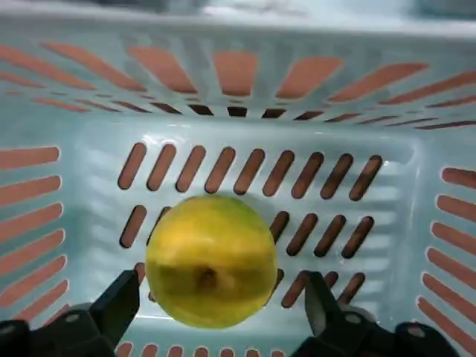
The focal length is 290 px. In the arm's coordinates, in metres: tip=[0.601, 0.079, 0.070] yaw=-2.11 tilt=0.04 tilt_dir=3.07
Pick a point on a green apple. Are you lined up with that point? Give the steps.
Green apple: pixel (211, 262)
Where the gripper would land: (224, 273)
Gap right in the picture ≈ -0.007 m
Gap up in the picture ≈ 0.006 m
Picture right, in the arm's axes = (cos(yaw), sin(yaw)) = (cos(-2.11), sin(-2.11)) = (-0.513, -0.858)
Picture up, in the arm's axes = (-sin(yaw), cos(yaw)) = (0.858, -0.513)
Move = gap right · picture right + gap up · picture up = -0.007 · (-0.513, -0.858) + 0.006 · (0.858, -0.513) = (0.009, 0.003) m
Target = tip + move = (0.601, 0.079) + (0.009, 0.003) = (0.610, 0.082) m
Length of the move = √(0.009² + 0.003²) = 0.009 m
Lined up (within 0.02 m)? 0.009 < 0.02, so yes
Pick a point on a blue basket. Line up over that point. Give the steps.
Blue basket: pixel (416, 161)
Where the gripper would land: (224, 273)
Gap right in the picture ≈ 0.139 m
Gap up in the picture ≈ 0.056 m
Picture right, in the arm's axes = (cos(yaw), sin(yaw)) = (cos(-2.11), sin(-2.11)) = (-0.513, -0.858)
Picture up, in the arm's axes = (-sin(yaw), cos(yaw)) = (0.858, -0.513)
Move = gap right · picture right + gap up · picture up = 0.139 · (-0.513, -0.858) + 0.056 · (0.858, -0.513) = (-0.023, -0.148) m
Target = tip + move = (0.601, 0.079) + (-0.023, -0.148) = (0.578, -0.069) m
Length of the move = √((-0.023)² + (-0.148)²) = 0.150 m
Lined up already (within 0.02 m)? 0.150 ≥ 0.02, so no
